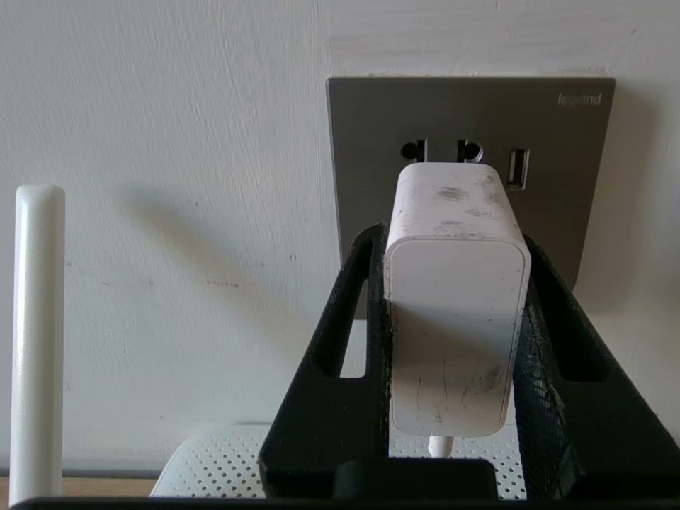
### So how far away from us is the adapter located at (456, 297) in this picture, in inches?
It's roughly 3.6 in from the lens.

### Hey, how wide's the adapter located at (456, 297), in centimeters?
Around 2.7 cm, I'd say.

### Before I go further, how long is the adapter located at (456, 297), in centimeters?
About 6.8 cm, I think.

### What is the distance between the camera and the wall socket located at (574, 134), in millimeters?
Roughly 139 mm from the viewpoint.

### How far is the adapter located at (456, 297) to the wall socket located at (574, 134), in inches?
~3.0 in

